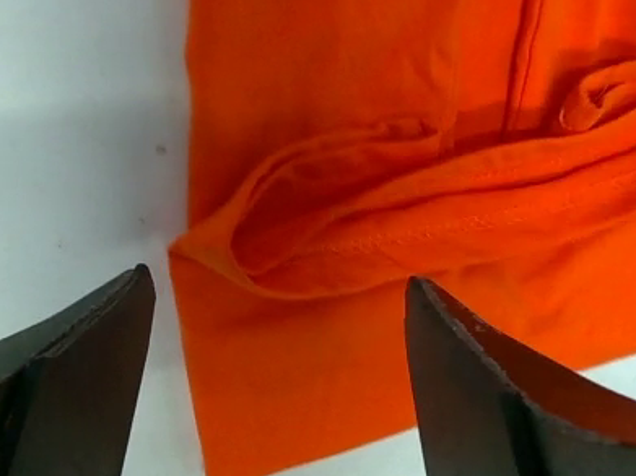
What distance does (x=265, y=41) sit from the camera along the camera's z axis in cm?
19.0

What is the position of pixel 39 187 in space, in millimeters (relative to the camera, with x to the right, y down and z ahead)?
(-80, -14, 180)

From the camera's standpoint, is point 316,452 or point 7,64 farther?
point 316,452

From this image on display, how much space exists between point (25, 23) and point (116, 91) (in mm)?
29

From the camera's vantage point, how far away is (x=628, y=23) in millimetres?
249

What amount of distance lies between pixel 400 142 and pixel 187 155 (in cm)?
7.2

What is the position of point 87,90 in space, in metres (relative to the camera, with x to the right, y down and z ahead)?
(-0.065, -0.042, 0.177)

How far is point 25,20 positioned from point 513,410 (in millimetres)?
154

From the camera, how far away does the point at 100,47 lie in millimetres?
174

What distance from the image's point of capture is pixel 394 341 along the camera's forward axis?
24.3 centimetres

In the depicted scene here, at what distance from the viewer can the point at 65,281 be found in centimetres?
19.3

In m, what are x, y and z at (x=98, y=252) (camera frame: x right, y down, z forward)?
(-0.068, 0.004, 0.194)

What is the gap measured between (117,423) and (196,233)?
0.240 ft

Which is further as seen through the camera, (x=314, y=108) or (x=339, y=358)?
(x=339, y=358)

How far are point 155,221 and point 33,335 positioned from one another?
100 millimetres

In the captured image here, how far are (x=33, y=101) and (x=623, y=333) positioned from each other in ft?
0.896

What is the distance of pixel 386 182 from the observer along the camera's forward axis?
0.215m

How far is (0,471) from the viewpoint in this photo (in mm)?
78

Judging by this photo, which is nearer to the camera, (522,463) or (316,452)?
(522,463)

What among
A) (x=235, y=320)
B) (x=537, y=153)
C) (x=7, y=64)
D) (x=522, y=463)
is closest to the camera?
(x=522, y=463)

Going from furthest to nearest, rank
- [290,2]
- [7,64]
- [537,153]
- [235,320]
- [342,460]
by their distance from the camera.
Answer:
[342,460] → [537,153] → [235,320] → [290,2] → [7,64]

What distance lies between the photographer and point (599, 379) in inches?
13.48

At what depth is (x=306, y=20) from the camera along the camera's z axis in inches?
7.58
